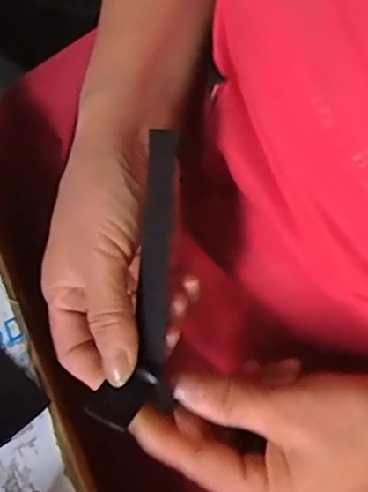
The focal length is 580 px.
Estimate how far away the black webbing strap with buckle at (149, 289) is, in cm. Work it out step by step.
Edge pixels: (177, 135), (107, 426)
Actual span: about 14.3 cm
Apparent span = sqrt((177 - 107)^2 + (426 - 135)^2) = 299 px
Distance = focal length * actual span / apparent span = 580 * 14.3 / 299 = 27.7 cm
